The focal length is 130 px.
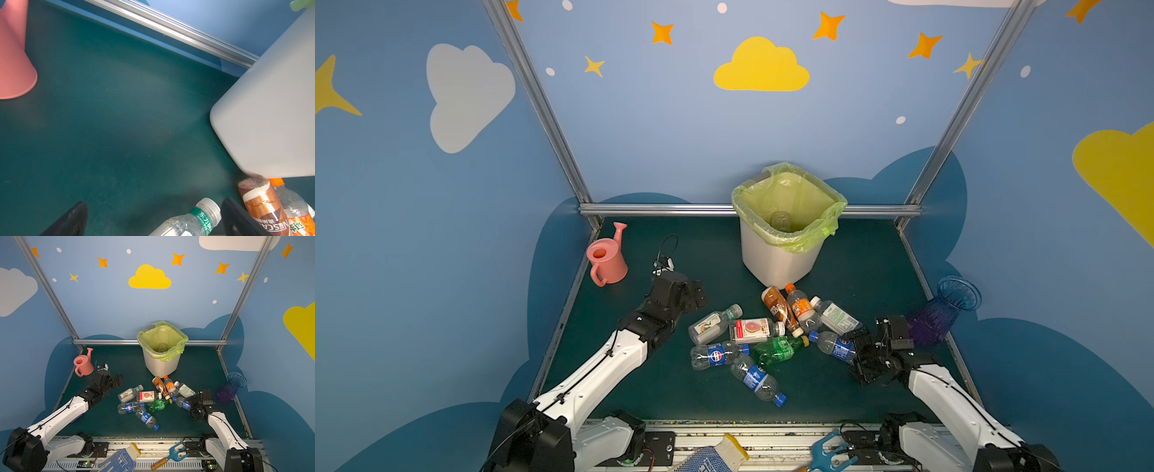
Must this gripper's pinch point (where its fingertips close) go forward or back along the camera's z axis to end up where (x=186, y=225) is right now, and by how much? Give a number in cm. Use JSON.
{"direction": "forward", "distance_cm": 9.6}

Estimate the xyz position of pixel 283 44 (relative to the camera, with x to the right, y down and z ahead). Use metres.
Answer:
(0.174, -0.094, 0.193)

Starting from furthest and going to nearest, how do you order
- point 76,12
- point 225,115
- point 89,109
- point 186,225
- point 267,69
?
point 76,12
point 225,115
point 89,109
point 267,69
point 186,225

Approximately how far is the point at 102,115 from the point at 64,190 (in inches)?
5.32

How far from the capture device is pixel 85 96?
0.909 ft

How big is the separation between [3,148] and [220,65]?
55.6cm

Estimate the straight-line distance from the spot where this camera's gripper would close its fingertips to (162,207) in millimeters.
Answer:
169

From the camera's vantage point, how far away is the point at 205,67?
44.4cm

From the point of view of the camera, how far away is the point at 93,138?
0.245 meters

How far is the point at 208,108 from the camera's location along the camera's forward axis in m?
0.368

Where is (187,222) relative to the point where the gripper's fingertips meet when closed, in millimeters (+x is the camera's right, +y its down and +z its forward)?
(48, 90, 100)

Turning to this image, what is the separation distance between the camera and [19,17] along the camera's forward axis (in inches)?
8.19

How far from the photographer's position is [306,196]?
34.4cm

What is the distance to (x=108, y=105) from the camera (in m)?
0.283

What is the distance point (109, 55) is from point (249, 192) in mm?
424

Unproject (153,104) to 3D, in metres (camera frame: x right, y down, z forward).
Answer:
(-0.011, -0.029, 0.319)

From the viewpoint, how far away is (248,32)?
1.217 ft

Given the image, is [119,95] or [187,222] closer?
[187,222]

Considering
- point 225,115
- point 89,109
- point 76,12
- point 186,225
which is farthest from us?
point 76,12

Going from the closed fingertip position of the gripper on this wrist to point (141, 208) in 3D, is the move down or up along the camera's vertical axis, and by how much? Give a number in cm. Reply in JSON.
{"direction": "down", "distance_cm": 9.1}

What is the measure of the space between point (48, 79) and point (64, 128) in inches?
4.24

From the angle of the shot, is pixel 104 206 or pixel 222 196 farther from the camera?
pixel 222 196

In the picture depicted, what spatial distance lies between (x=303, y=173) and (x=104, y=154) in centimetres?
33.9

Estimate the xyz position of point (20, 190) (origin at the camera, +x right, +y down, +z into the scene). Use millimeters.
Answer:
(-202, 99, 183)

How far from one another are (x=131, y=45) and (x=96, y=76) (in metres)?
0.141

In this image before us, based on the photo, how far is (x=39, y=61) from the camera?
10.96 inches

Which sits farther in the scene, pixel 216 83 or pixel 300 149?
pixel 216 83
